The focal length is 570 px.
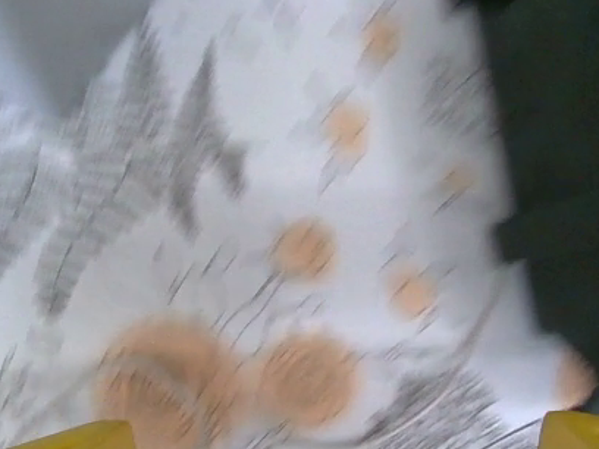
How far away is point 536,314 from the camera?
187 millimetres

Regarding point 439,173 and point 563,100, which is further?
point 439,173

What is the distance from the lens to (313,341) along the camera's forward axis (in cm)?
17.5

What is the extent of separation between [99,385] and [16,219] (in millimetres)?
52

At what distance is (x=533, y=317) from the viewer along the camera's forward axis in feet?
0.617

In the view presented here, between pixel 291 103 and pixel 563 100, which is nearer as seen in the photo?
pixel 563 100

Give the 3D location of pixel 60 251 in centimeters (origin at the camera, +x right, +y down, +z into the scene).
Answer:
(-6.8, 0.8, 16.6)

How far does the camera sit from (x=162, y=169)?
0.175m

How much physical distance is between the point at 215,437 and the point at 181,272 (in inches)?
1.93

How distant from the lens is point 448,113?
19.6 centimetres

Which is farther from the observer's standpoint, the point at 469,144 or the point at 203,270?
the point at 469,144

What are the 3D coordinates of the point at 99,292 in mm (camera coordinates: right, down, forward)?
(-57, 20, 166)

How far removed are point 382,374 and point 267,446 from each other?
41mm

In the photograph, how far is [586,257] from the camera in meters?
0.150

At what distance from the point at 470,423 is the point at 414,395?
21 millimetres

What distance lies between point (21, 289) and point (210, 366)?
2.24 inches

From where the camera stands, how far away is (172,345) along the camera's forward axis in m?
0.167

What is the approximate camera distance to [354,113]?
19.0cm

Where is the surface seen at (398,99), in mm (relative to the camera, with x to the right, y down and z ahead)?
(34, -42, 193)

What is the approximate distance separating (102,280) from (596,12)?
0.151 metres

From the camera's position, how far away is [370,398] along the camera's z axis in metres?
0.175
